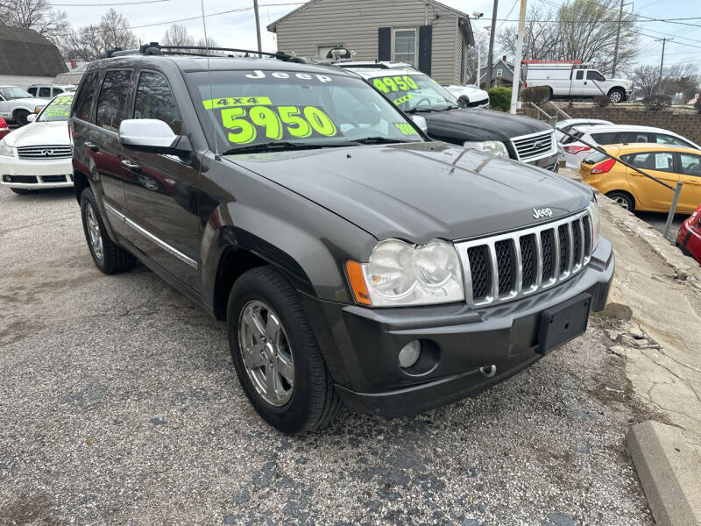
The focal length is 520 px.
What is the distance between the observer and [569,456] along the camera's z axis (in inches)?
97.9

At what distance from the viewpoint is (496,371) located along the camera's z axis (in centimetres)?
219

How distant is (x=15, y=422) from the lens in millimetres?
2734

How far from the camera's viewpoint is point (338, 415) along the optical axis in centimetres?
277

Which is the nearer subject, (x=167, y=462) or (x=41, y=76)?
(x=167, y=462)

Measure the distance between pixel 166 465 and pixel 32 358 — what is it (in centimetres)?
160

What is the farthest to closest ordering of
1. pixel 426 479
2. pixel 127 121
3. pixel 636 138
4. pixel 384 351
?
pixel 636 138 > pixel 127 121 > pixel 426 479 > pixel 384 351

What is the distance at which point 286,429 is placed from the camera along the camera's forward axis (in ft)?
8.14

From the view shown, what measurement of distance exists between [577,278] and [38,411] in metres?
2.89

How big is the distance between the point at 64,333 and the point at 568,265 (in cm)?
338

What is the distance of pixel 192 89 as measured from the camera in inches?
120

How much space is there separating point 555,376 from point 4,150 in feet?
28.3

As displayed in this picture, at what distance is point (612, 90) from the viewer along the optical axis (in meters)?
32.1

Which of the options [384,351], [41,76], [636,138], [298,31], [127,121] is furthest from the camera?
[41,76]

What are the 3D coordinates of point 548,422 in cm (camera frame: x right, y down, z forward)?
(103, 83, 273)

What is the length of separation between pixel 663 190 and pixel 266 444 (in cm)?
964

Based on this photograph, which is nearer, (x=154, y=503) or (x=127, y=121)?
(x=154, y=503)

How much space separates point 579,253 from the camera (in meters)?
2.61

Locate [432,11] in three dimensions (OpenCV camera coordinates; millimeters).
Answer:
(3354, -10276, 21453)

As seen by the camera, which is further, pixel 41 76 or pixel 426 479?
pixel 41 76

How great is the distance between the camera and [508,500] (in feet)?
7.27

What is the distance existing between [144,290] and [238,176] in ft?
7.97

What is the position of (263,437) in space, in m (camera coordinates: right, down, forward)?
(-0.43, 0.87, 2.60)
